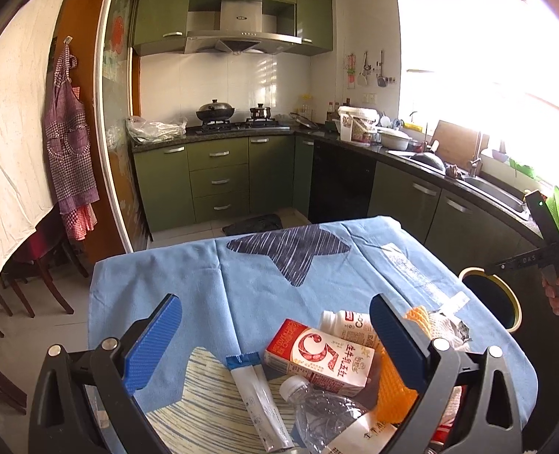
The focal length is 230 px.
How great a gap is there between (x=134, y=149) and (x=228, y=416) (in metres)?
1.62

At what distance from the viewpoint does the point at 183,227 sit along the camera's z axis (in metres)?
1.74

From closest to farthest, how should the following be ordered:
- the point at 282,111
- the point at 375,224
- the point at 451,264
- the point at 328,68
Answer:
the point at 375,224 → the point at 451,264 → the point at 328,68 → the point at 282,111

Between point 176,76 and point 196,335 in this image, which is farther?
point 176,76

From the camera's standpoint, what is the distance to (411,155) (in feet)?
3.48

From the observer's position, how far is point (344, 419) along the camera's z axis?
0.413ft

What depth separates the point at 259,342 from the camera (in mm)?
257

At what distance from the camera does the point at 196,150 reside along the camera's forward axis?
1493mm

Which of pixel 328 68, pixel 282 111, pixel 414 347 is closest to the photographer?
pixel 414 347

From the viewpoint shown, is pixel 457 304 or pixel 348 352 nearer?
pixel 348 352

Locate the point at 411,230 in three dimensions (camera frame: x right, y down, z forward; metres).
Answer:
(0.623, 0.013, 0.941)

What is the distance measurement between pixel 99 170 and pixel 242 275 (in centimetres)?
96.7

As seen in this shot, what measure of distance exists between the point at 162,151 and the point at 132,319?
4.733 feet

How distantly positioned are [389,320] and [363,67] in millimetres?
2096

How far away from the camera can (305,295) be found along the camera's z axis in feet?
1.08

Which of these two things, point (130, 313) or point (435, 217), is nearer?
point (130, 313)

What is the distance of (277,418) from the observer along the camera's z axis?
15.9 cm

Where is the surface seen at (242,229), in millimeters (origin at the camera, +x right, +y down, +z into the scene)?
(-302, 23, 1832)

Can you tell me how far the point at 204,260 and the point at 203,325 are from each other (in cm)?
12.4

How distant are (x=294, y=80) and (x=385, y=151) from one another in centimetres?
150.2

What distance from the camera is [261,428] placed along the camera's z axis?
0.15m

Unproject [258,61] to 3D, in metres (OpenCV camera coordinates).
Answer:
(-0.192, -1.619, 1.788)

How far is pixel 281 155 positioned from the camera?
5.889 ft
